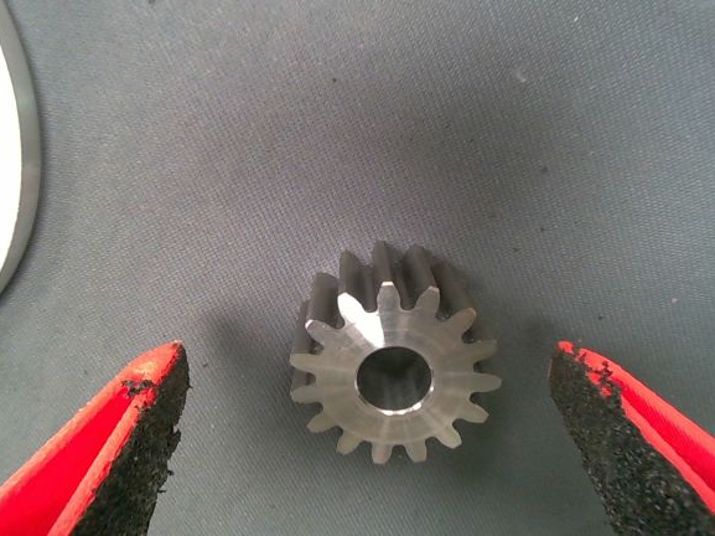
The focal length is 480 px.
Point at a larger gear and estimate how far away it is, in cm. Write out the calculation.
Position in the image: (347, 359)
Edges: (308, 402), (472, 308)
Size in the image = √((472 - 308)² + (402 - 308)²) = 189 px
Actual size ≈ 4.0 cm
Distance from the camera = focal length · actual size / size in the image = 480 · 4.0 / 189 = 10.2 cm
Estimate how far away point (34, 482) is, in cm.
6.2
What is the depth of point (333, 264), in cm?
11.5
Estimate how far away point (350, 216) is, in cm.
11.1
